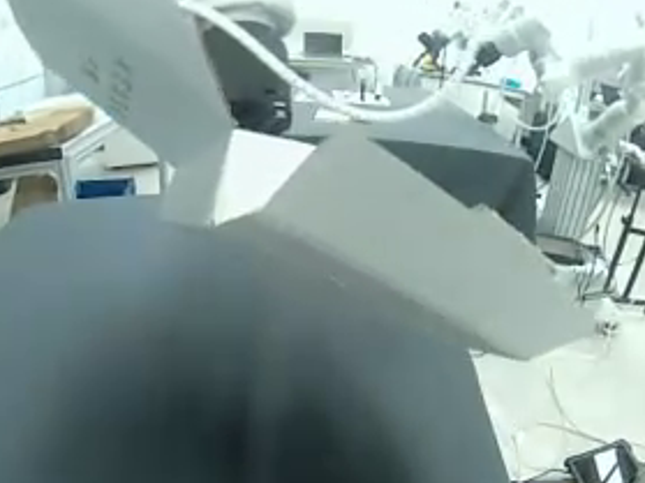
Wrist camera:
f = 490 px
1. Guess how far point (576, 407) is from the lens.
about 1.43 m
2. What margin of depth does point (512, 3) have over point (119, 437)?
about 1.57 m
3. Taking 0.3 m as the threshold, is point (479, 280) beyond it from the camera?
no
